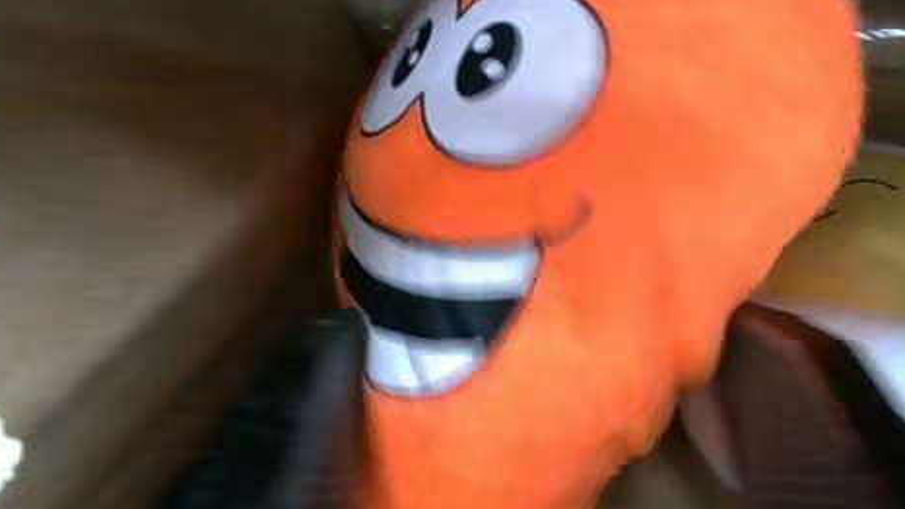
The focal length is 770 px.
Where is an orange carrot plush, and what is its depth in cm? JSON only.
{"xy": [612, 111], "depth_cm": 9.2}
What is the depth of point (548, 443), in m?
0.092
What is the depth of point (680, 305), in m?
0.090
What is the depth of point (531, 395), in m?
0.091
